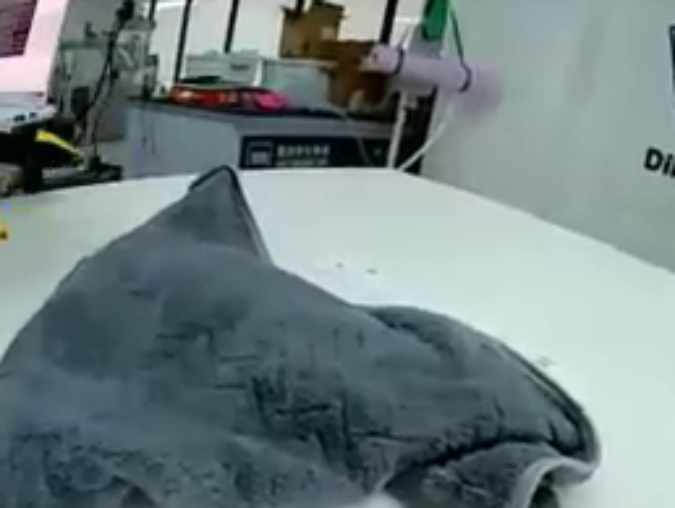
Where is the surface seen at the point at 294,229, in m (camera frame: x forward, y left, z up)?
(0.689, 0.054, 0.032)

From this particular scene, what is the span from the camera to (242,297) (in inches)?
13.31

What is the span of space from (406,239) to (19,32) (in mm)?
661

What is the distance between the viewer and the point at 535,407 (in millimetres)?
276

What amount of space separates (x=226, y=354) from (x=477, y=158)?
272.7cm

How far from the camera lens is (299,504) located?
240 millimetres

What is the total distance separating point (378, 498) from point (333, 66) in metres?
2.806

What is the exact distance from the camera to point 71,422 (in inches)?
8.51

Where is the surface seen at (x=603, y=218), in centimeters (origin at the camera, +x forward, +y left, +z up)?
(238.7, -123.4, 20.7)

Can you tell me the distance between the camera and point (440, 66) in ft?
8.129

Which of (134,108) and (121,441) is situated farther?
(134,108)

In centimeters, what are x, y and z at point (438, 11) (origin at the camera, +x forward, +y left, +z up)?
(256.6, -45.9, 124.4)

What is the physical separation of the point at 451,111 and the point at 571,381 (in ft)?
8.941

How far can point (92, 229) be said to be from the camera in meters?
0.610

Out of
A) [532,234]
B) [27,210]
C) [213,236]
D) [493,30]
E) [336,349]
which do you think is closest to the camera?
[336,349]

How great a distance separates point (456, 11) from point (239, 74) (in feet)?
4.055

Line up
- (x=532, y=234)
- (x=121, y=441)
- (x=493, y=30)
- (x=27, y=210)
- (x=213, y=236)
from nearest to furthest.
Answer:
(x=121, y=441)
(x=213, y=236)
(x=27, y=210)
(x=532, y=234)
(x=493, y=30)

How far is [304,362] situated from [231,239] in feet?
0.781

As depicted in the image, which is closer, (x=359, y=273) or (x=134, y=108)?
(x=359, y=273)

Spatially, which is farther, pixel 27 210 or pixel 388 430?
pixel 27 210

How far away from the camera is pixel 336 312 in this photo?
1.110 feet

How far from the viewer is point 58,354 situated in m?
0.276

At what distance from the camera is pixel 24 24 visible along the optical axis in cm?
67.9
